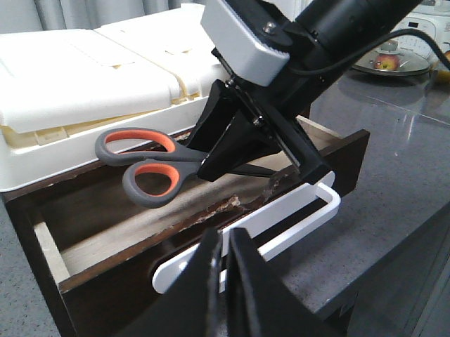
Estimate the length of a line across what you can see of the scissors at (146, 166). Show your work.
Actual span ≈ 7.4 cm
Edges: (96, 143), (183, 183)
Span in pixels = √((183 - 96)² + (183 - 143)²) = 96 px
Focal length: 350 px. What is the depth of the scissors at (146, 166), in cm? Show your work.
Distance = focal length × actual span / span in pixels = 350 × 7.4 / 96 = 27.0 cm
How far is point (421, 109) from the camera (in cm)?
83.4
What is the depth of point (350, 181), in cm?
38.1
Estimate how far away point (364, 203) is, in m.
0.544
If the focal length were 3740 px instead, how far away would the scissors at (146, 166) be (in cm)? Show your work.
Distance = focal length × actual span / span in pixels = 3740 × 7.4 / 96 = 288.3 cm
